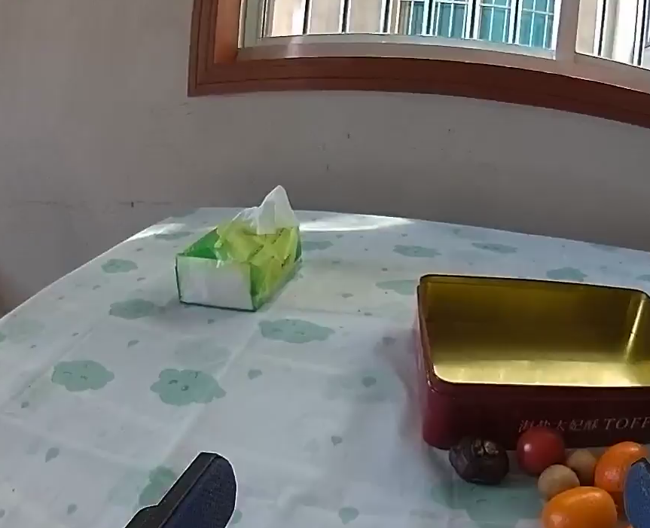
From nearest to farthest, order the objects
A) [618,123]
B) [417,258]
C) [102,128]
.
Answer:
1. [417,258]
2. [618,123]
3. [102,128]

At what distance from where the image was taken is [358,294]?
49.5 centimetres

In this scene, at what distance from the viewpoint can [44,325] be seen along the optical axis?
43.6 centimetres

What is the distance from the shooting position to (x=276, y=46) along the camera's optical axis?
959mm

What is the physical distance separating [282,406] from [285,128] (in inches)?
27.34

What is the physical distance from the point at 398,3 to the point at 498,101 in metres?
0.404

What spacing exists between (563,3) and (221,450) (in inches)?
37.21

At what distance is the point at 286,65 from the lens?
2.803 ft

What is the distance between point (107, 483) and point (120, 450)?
0.031 m

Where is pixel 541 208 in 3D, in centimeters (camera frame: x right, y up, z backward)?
(39.3, 11.1, -78.5)

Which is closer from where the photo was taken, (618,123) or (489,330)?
(489,330)

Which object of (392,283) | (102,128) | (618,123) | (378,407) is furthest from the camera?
(102,128)

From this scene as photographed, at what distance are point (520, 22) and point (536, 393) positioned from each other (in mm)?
932

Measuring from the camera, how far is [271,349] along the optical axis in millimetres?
391

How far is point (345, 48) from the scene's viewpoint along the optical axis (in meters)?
0.866

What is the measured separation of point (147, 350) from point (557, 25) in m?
0.891

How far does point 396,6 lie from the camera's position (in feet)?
3.150

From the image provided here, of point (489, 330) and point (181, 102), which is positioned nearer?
point (489, 330)

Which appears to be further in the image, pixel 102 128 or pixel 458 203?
pixel 102 128

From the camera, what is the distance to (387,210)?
2.915ft

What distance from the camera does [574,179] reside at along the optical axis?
0.749 meters

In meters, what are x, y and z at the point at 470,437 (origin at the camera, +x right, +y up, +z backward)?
(0.085, -0.104, -0.254)

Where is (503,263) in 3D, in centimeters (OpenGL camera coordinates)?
(23.7, 0.4, -58.7)
